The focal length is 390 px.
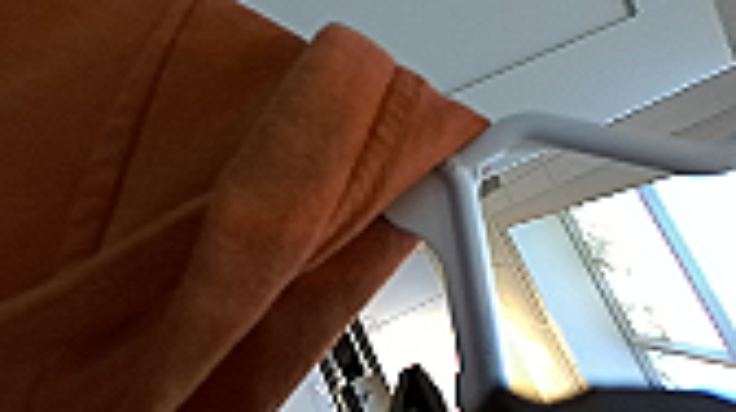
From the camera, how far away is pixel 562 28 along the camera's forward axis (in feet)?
1.340

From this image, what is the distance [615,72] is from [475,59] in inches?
6.09

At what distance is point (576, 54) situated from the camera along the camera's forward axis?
1.350 feet

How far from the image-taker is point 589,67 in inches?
16.29

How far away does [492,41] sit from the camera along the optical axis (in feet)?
1.322

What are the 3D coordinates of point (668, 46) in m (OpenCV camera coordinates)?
(0.330, -0.185, 0.422)

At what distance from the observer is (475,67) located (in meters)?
0.407

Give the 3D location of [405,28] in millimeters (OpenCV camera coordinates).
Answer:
(42, -187, 390)

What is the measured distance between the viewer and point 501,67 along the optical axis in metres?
0.411

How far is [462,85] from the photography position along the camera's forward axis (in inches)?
16.22

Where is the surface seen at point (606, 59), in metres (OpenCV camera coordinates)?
(0.259, -0.168, 0.415)

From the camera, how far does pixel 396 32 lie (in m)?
0.391

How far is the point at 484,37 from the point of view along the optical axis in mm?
402
